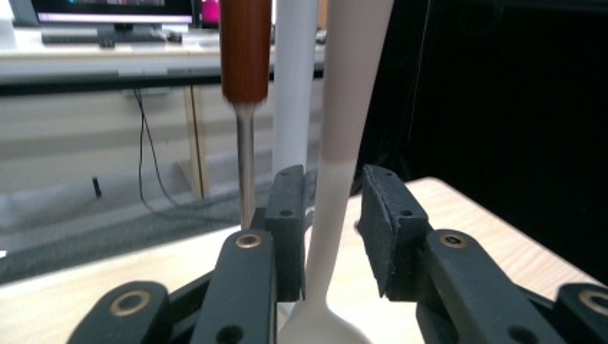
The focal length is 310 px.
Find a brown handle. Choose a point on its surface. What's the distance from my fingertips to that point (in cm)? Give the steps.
Where the fingertips would meet: pixel (331, 192), depth ≈ 11.4 cm
Brown handle: pixel (237, 83), depth ≈ 11.4 cm
Ahead = object depth - fingertip depth = 11.4 - 11.4 = 0.0 cm
Right of the fingertips ≈ -3.4 cm
Down from the fingertips ≈ -4.0 cm
Distance = √(ahead² + right² + down²) = √(0.0² + (-3.4)² + (-4.0)²) = 5.2 cm
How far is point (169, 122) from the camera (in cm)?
133.6
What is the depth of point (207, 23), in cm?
152.0
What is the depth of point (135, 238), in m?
1.326
